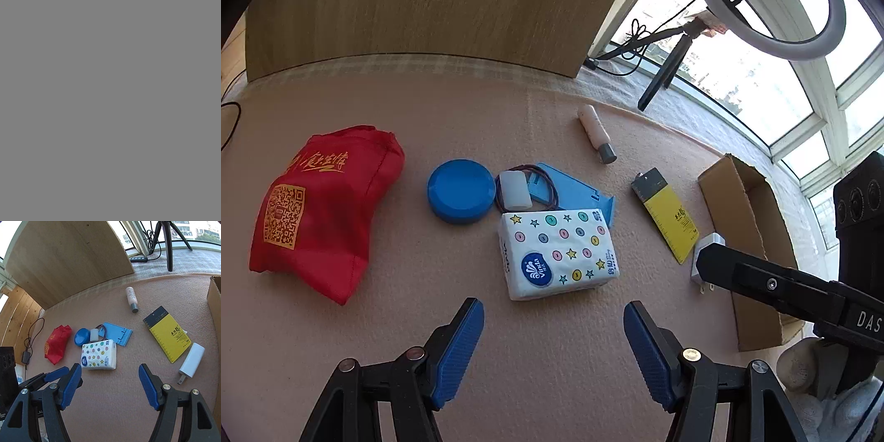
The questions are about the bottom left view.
gripper opening for the star-patterned tissue pack @ (99, 355): 5.5 cm
viewer distance to the power strip @ (139, 259): 28.6 cm
